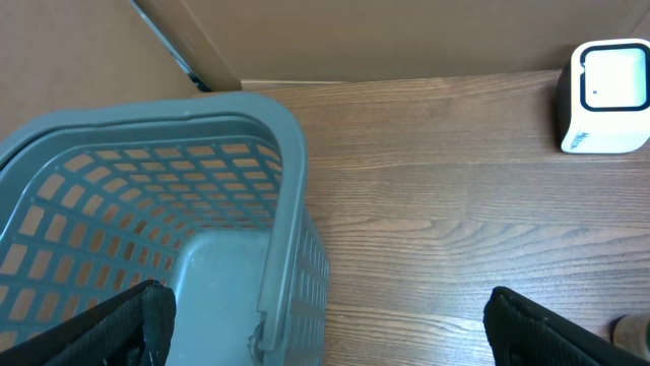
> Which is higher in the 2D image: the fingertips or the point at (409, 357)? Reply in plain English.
In the 2D image, the fingertips appear higher than the point at (409, 357).
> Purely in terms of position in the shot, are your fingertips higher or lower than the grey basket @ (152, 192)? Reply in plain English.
The fingertips are lower in the shot.
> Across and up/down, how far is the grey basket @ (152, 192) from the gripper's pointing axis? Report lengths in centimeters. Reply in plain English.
The alignment correction needed for the grey basket @ (152, 192) in gripper coordinates is 20.7 cm left and 11.0 cm down.
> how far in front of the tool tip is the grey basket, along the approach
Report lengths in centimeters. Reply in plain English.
The axial distance from the jaws to the grey basket is 27.7 cm.
